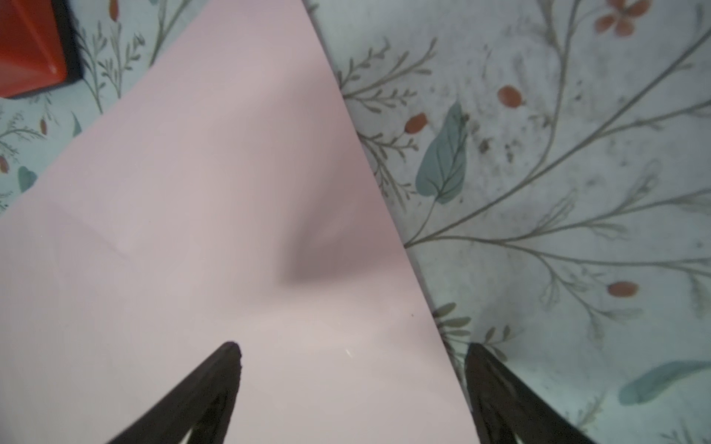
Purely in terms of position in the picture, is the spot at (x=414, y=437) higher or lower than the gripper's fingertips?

lower

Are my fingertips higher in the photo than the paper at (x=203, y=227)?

no

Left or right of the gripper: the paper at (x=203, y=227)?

left

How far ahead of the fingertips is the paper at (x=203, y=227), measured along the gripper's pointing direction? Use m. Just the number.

0.05

